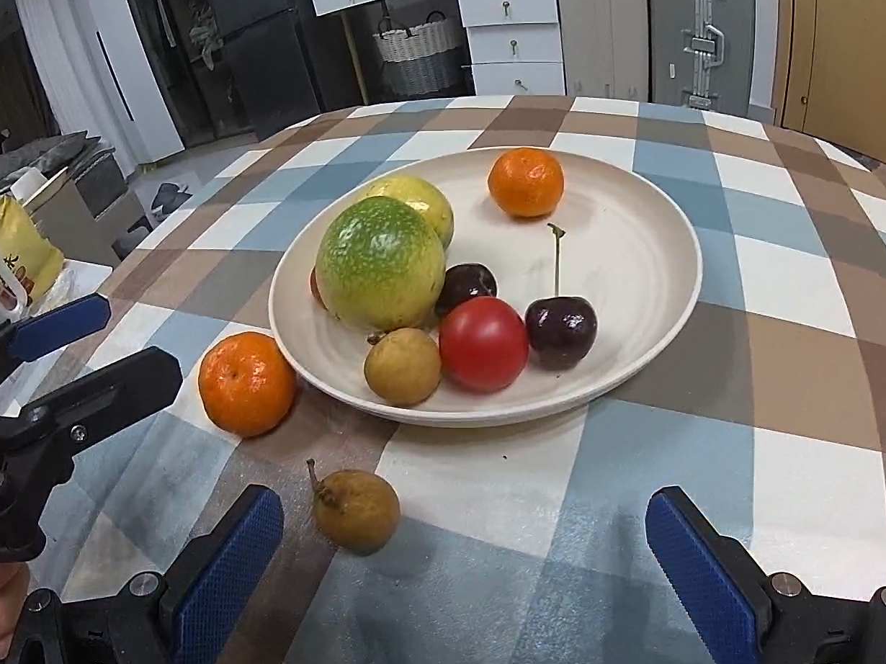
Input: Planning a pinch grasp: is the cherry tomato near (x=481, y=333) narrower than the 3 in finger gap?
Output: Yep.
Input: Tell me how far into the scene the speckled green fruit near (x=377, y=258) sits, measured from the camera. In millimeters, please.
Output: 142
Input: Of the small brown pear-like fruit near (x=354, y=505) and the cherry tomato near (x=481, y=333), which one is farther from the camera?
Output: cherry tomato
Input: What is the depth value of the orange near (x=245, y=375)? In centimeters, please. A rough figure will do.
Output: 15
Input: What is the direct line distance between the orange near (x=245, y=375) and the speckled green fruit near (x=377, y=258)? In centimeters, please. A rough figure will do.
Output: 7
